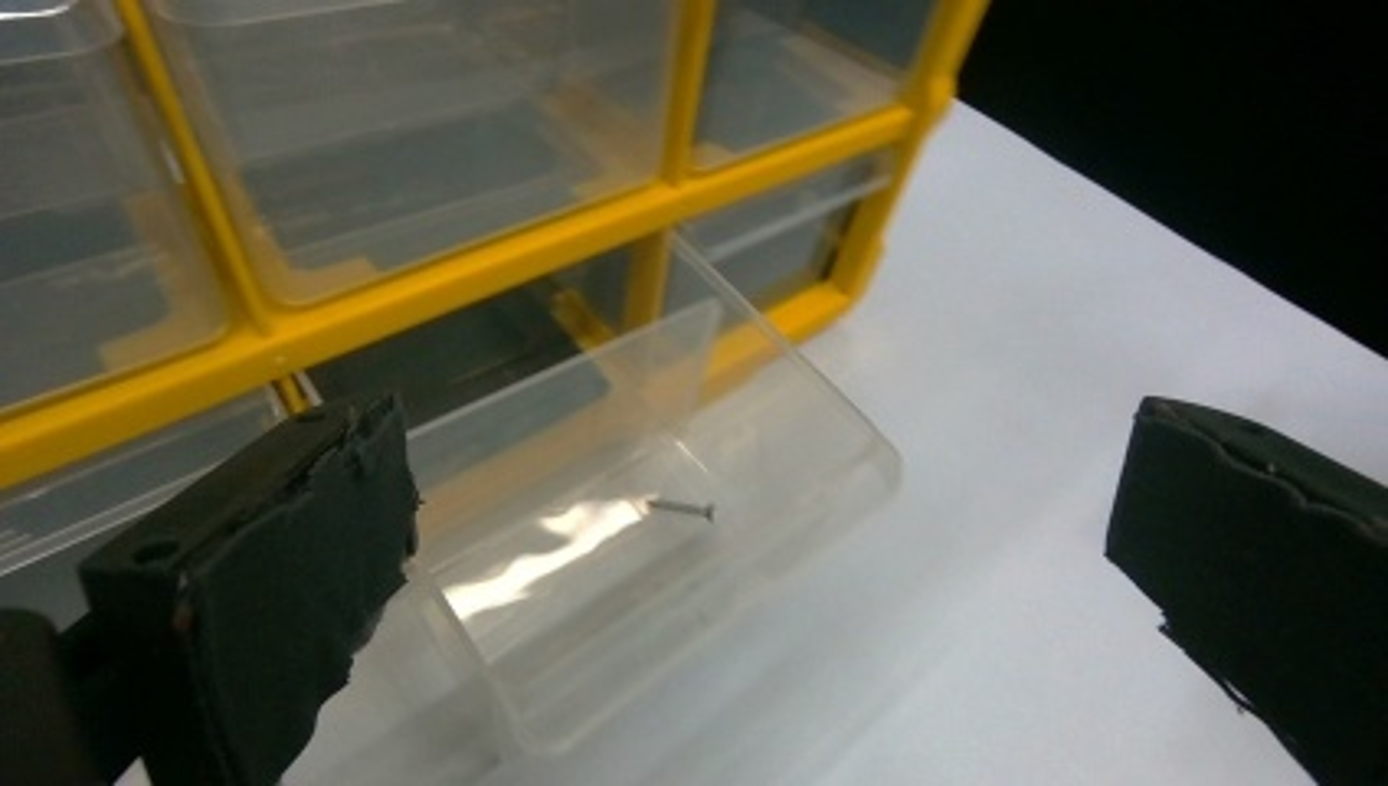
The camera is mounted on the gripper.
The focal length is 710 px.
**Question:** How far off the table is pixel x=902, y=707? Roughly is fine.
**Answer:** 0 mm

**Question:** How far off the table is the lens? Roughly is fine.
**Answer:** 248 mm

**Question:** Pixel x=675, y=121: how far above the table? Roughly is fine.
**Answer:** 140 mm

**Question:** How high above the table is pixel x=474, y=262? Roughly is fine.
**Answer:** 118 mm

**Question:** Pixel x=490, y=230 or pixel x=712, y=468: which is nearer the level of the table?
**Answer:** pixel x=712, y=468

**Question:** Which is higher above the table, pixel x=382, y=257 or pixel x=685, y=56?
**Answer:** pixel x=685, y=56

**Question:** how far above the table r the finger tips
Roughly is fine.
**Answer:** 158 mm

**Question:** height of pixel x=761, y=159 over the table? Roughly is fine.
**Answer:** 117 mm

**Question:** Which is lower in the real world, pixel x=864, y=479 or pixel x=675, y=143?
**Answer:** pixel x=864, y=479

